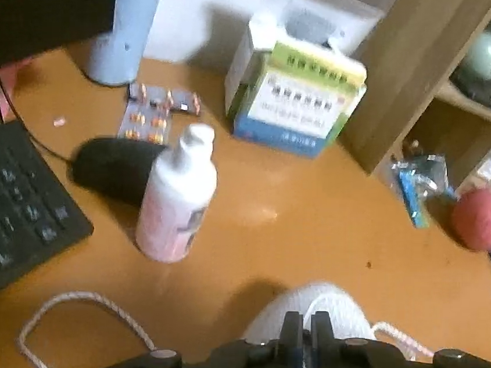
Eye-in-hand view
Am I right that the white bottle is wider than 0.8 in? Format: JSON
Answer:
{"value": true}
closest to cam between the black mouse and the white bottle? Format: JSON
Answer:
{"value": "white bottle"}
